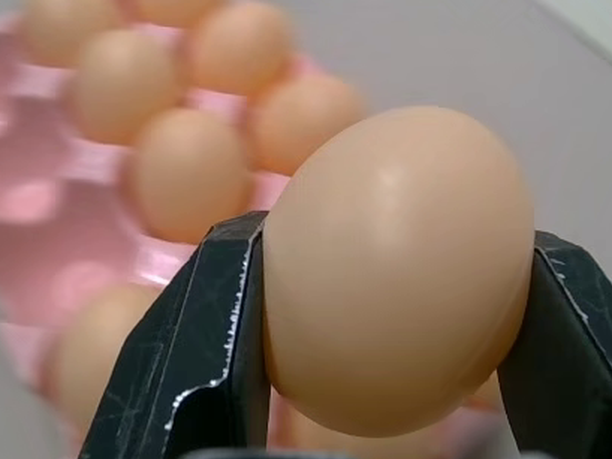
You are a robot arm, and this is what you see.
does the egg at (397, 263) sit further than 20cm away from the lens
Yes or no? Answer: no
I'm checking: the surface at (344, 266) further than 10cm from the camera? Yes or no? Answer: no
Is the distance from the camera to the surface at (26, 229) smaller than the distance from the camera to the surface at (322, 352)? Yes or no? Answer: no
The surface at (204, 114) is how far from the camera? Answer: Roughly 19.7cm from the viewpoint.
distance camera the surface at (419, 370) Answer: The camera is 7.1cm from the surface at (419, 370).
Looking at this photo, what's the depth of the surface at (469, 123)? Answer: I'd say 8.2cm.
Tell me the distance between the camera and the surface at (527, 311). Answer: Looks like 7.7cm.
